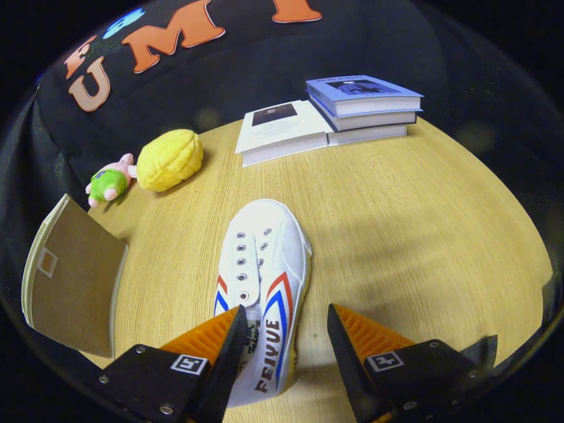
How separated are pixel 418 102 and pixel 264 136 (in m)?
0.31

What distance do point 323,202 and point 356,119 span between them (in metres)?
0.19

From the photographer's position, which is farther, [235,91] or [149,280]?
[235,91]

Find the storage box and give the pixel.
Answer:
(73,286)

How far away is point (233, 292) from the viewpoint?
16.0 cm

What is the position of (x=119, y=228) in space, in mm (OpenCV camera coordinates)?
(-408, 38, 405)

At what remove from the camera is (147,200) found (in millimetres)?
443

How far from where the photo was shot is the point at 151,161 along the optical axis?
1.146ft

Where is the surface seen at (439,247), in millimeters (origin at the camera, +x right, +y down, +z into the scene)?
(173, 41, 178)

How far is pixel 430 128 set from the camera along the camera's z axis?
13.70 inches

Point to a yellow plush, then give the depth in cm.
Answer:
[170, 159], 35.9 cm

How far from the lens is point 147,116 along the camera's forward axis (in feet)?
2.09

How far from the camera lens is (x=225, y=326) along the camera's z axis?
0.354 feet

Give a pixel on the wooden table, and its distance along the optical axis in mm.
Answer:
[414,229], 205 mm

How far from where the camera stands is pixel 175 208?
1.205 feet

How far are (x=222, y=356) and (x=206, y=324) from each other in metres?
0.04

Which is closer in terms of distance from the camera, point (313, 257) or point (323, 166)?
point (313, 257)

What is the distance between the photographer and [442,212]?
0.677 feet

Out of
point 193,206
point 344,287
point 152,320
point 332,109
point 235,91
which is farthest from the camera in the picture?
point 235,91
